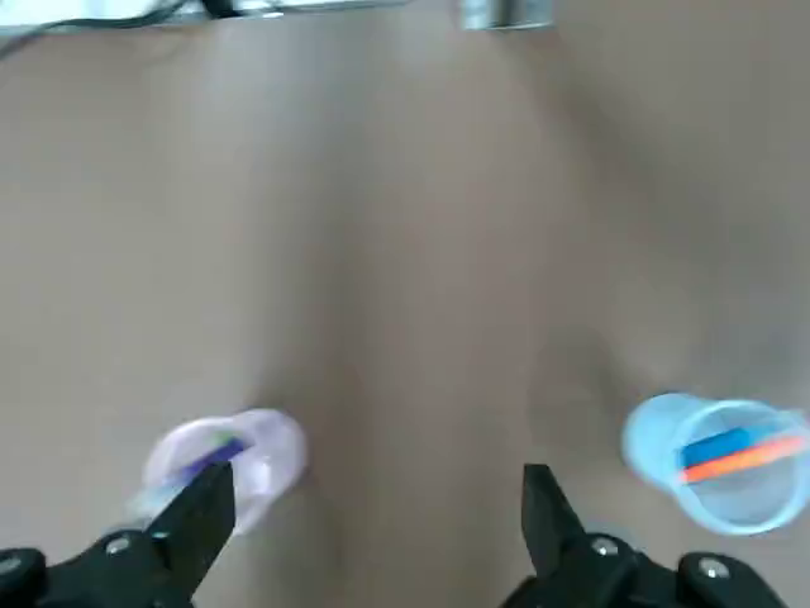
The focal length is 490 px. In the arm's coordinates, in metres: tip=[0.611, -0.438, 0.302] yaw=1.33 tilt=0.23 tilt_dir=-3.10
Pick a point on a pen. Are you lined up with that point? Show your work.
Pen: pixel (716, 445)
Going straight down, the gripper lands at: (425, 396)
Offset right in the image ≈ 0.237 m
Offset up in the image ≈ -0.035 m
Image right, in the arm's axes = (cos(yaw), sin(yaw)) = (cos(1.33), sin(1.33)) = (0.238, 0.971)
Image up, in the arm's axes = (-sin(yaw), cos(yaw)) = (-0.971, 0.238)
Move = offset right × image right + offset up × image up = 0.237 × (0.238, 0.971) + (-0.035) × (-0.971, 0.238) = (0.090, 0.222) m
Target = tip + move = (0.611, -0.438) + (0.090, 0.222) = (0.701, -0.216) m
Distance to move = √(0.090² + 0.222²) = 0.240 m
Lined up (within 0.02 m)? 0.240 ≥ 0.02, so no
